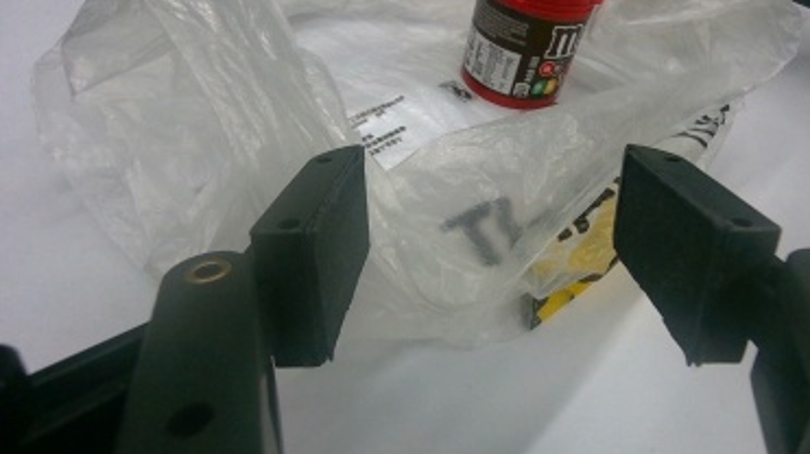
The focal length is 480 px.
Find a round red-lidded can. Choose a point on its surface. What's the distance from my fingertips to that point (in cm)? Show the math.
Where the fingertips would meet: at (484, 174), depth ≈ 10.8 cm
Round red-lidded can: at (531, 25), depth ≈ 24.8 cm
Forward = object depth - fingertip depth = 24.8 - 10.8 = 14.0 cm
Right of the fingertips ≈ 3.1 cm
Down from the fingertips ≈ -8.4 cm
Straight-line distance = √(forward² + right² + down²) = √(14.0² + 3.1² + (-8.4)²) = 16.6 cm
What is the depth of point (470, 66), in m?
0.284
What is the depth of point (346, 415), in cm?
15.1
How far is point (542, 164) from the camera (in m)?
0.150
